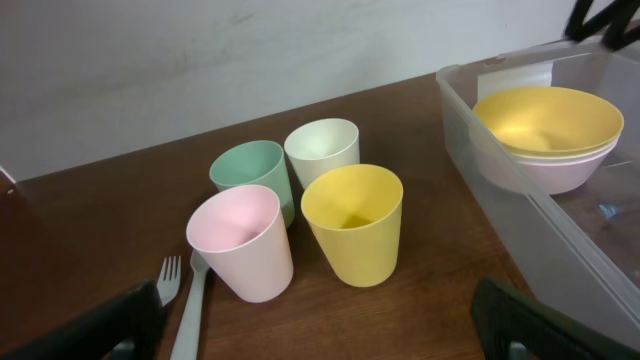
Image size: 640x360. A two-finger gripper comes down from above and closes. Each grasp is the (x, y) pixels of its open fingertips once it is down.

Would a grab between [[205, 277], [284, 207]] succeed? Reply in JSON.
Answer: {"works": true}

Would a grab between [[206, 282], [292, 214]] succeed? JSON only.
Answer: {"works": true}

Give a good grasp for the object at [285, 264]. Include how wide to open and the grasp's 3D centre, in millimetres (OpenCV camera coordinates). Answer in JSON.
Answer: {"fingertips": [[194, 264], [291, 212]], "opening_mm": 90, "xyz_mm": [-65, 48, 276]}

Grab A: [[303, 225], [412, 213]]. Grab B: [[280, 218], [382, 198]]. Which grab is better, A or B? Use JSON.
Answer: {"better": "A", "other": "finger_hits_object"}

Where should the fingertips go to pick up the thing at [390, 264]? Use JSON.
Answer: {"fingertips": [[303, 232], [411, 208]]}

